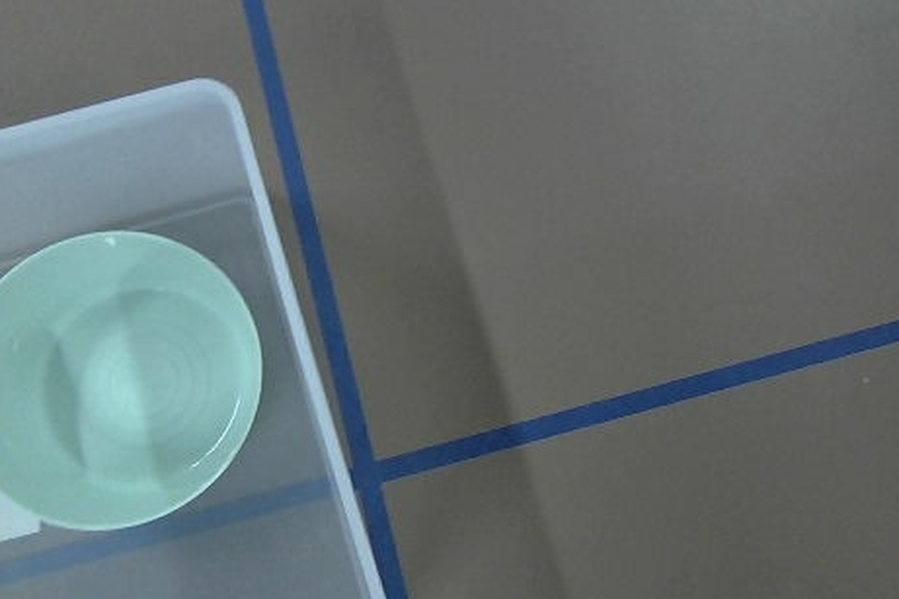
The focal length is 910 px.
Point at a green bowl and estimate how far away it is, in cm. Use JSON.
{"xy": [106, 373], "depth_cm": 40.4}
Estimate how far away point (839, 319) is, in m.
0.441
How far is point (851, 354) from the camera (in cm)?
43.7
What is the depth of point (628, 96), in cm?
45.6
